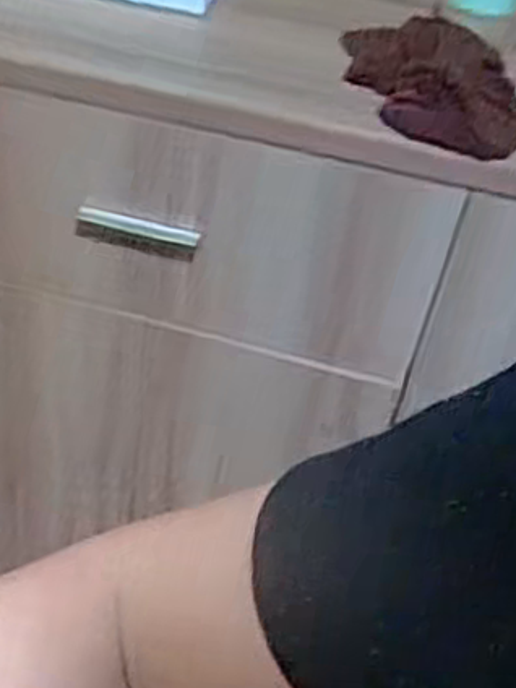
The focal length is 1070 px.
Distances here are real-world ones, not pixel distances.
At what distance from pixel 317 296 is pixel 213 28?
0.753ft

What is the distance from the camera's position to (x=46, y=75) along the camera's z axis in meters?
0.799

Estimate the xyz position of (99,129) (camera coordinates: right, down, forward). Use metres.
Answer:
(-0.121, -0.162, 0.826)

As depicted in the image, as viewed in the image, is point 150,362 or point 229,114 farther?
point 150,362

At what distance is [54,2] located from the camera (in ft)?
2.881

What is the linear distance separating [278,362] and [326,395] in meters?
0.050

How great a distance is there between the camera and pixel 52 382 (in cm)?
101.6

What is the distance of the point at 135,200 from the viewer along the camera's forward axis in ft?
2.859

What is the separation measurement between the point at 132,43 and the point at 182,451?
37.9 centimetres

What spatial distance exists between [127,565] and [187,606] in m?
0.025

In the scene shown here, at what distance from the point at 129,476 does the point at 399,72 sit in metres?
0.453

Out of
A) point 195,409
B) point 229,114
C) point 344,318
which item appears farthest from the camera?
point 195,409

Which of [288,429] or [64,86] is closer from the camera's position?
[64,86]

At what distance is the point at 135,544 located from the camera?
0.312 meters

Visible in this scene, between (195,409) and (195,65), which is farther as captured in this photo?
(195,409)

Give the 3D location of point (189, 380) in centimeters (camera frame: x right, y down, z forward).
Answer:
(-6.3, 3.4, 97.6)

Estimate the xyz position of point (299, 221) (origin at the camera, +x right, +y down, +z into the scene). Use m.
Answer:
(0.030, -0.094, 0.859)

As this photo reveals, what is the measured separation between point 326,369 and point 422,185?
0.187m

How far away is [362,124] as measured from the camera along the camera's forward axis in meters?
0.797

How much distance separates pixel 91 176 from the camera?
0.860 meters

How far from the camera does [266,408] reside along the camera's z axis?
0.977 meters

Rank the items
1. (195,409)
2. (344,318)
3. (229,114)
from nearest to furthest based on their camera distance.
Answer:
(229,114) → (344,318) → (195,409)

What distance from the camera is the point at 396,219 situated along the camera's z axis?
2.739 ft
